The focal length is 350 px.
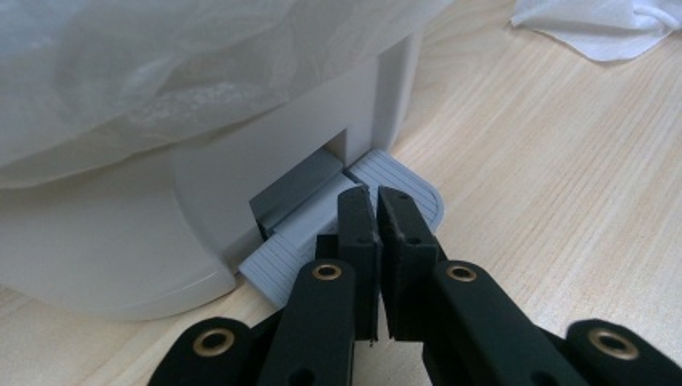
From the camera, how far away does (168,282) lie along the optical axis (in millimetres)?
92

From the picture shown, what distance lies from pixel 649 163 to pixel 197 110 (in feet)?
0.59

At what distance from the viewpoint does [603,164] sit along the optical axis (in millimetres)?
147

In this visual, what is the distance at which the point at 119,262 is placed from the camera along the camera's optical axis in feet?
0.26

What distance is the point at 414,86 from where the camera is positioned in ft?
0.60

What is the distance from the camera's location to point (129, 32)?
0.03m

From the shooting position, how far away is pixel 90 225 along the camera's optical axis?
0.213ft

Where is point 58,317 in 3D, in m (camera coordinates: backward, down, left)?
(-0.116, 0.042, 0.094)

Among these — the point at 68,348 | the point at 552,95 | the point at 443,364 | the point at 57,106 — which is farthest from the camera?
the point at 552,95

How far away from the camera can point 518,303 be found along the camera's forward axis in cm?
11.3

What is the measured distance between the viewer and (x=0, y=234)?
6.0cm

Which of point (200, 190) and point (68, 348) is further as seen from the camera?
point (68, 348)

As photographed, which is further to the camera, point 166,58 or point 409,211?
point 409,211

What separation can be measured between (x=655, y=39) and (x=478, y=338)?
0.801ft

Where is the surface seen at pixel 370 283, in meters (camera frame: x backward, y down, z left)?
(-0.077, 0.020, -0.006)

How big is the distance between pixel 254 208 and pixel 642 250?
0.445 ft

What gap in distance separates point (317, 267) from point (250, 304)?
5.7 centimetres

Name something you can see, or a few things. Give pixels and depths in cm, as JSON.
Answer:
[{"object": "white tissue", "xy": [595, 28], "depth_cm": 20.4}, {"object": "grey foot pedal", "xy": [298, 242], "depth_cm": 10.8}]
